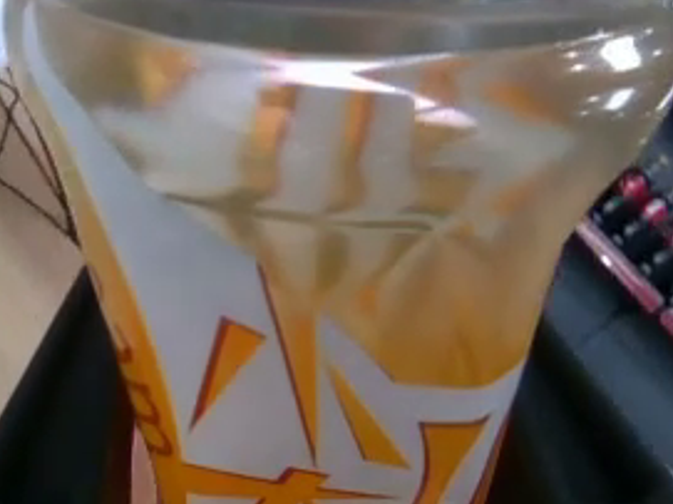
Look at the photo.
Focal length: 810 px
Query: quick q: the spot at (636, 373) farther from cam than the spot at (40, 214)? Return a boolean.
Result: True
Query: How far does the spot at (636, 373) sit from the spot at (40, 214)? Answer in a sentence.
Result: My estimate is 5.6ft.
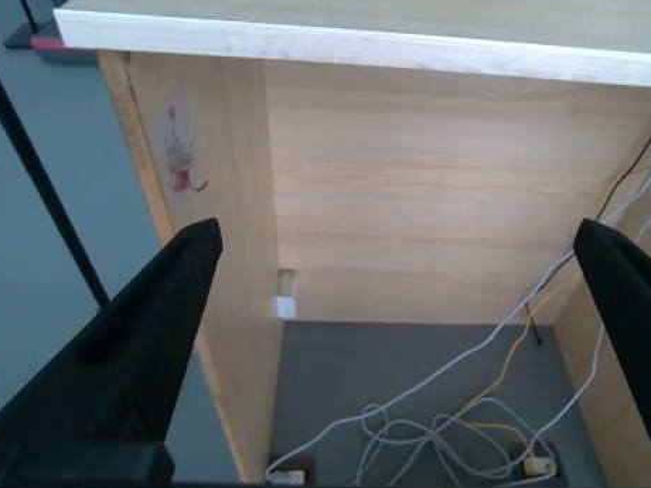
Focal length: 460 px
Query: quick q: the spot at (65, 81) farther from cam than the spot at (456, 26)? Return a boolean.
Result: True
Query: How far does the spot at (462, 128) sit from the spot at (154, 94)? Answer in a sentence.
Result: My estimate is 2.1ft.
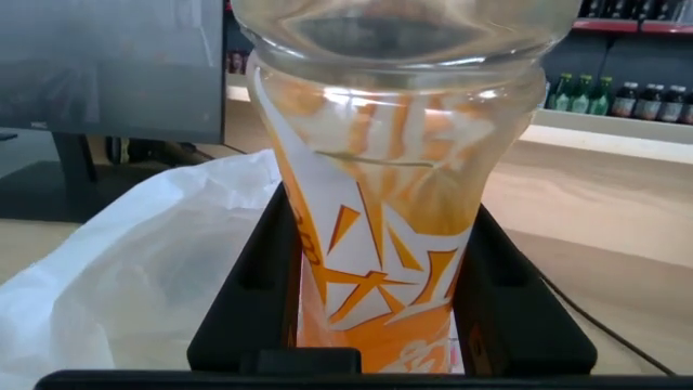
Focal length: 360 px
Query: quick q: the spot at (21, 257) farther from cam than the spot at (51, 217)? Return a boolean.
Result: False
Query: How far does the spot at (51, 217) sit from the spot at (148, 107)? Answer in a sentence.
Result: My estimate is 0.7ft.
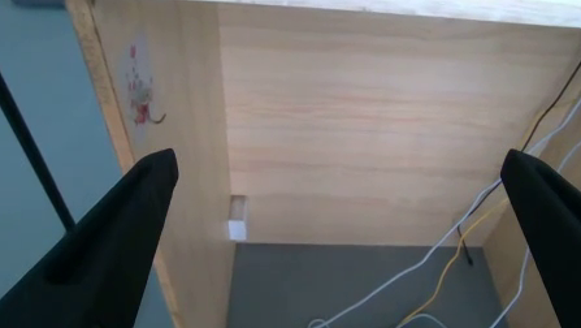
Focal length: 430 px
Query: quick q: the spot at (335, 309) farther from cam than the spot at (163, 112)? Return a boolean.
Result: True
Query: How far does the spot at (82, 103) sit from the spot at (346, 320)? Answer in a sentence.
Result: My estimate is 3.7ft.
